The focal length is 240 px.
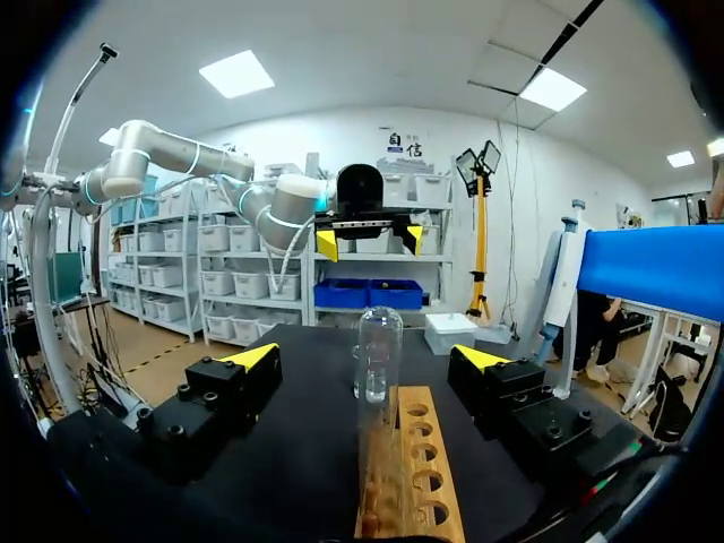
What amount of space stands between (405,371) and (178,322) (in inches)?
114.85

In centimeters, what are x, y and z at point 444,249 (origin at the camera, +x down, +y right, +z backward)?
(-14.5, 70.2, -209.9)

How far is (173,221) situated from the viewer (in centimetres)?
225.1

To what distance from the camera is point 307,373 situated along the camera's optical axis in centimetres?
41.5

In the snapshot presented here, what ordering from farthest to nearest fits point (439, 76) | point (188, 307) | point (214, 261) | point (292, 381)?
1. point (214, 261)
2. point (188, 307)
3. point (439, 76)
4. point (292, 381)

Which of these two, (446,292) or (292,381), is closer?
(292,381)

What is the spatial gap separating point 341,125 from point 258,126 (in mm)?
1062

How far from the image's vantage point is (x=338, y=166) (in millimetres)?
2331

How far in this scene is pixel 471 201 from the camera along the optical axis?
2240 millimetres

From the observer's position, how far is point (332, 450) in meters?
0.219

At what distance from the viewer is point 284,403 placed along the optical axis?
0.312m

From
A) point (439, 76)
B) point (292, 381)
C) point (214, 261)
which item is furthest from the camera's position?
point (214, 261)

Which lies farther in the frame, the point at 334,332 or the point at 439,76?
the point at 439,76

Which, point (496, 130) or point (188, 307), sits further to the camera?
point (496, 130)

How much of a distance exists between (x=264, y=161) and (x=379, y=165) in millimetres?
1321

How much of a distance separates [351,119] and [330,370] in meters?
2.603

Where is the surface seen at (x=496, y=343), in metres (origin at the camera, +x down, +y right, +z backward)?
(0.200, 0.331, -0.525)

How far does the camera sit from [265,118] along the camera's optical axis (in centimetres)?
234.5

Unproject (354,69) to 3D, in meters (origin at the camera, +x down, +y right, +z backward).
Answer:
(-1.777, -0.112, -1.629)

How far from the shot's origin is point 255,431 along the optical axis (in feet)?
0.768

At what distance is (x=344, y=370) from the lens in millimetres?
438

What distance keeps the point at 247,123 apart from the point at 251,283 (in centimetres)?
206.3

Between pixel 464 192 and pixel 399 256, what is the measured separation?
1108 mm
